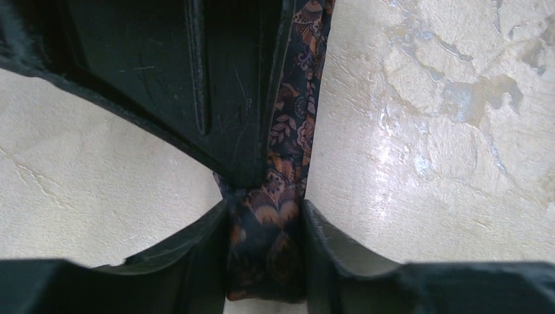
What's the distance to the spot at x=214, y=52 from the camera position in inches? Answer in a sentence.

The depth is 3.2 inches.

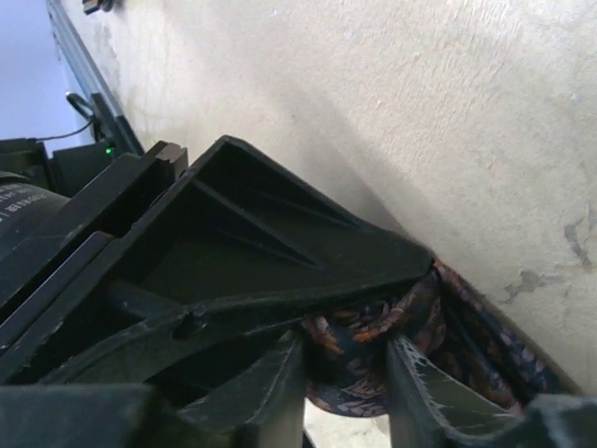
What's the distance to the spot at x=78, y=53 from the camera position in inches? Answer in a sentence.

The depth is 25.2 inches.

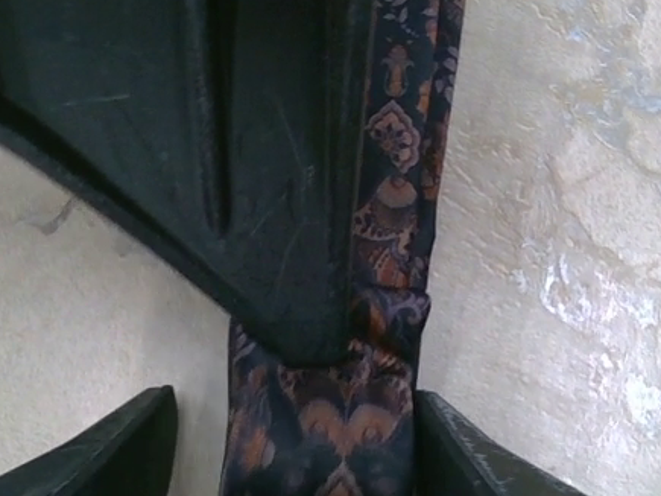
What's the distance to the spot at x=547, y=283 from the camera position in inches? Answer in a sentence.

The depth is 6.4 inches.

